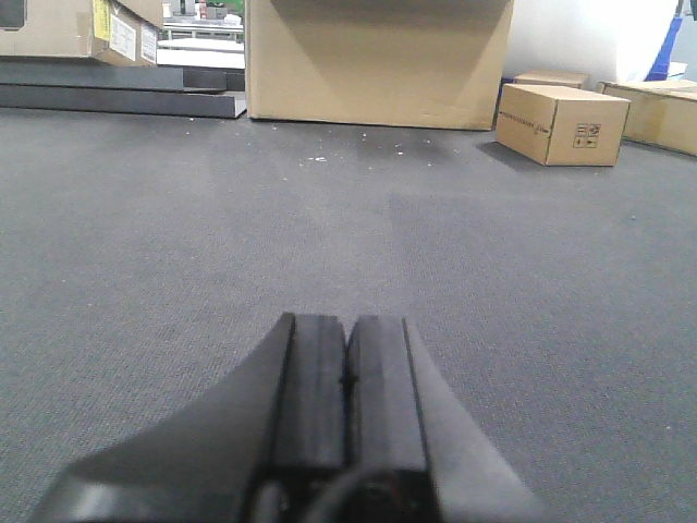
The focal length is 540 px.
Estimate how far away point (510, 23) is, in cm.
91.5
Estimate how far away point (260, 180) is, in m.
0.646
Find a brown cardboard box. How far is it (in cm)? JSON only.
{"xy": [555, 124], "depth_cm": 74.9}
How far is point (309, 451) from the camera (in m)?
0.072
